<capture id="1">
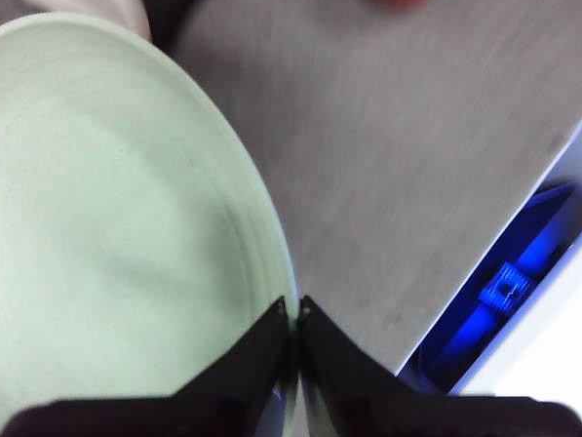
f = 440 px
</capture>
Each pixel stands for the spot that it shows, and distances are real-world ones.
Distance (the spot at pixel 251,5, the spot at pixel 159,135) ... 296 millimeters
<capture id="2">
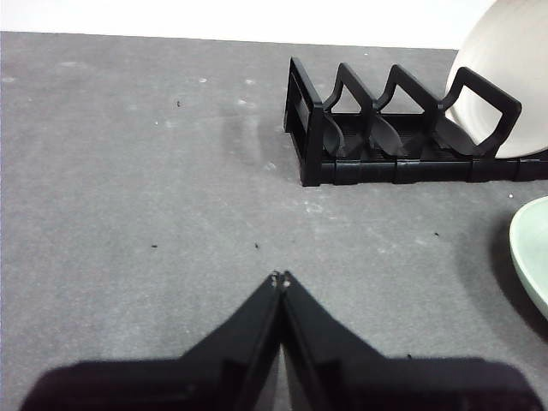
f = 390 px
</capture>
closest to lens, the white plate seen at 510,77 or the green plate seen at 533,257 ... The green plate
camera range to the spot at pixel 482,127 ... 423 millimeters
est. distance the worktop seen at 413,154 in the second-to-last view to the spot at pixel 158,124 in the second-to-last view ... 244 millimeters
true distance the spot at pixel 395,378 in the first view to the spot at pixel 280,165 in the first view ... 310 millimeters
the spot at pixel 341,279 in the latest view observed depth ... 267 millimeters
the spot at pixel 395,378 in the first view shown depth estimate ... 84 millimeters
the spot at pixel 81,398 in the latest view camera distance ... 52 millimeters
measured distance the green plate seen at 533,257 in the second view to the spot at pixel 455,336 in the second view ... 102 millimeters
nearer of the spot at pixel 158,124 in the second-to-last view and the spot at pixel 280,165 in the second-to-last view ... The spot at pixel 158,124 in the second-to-last view
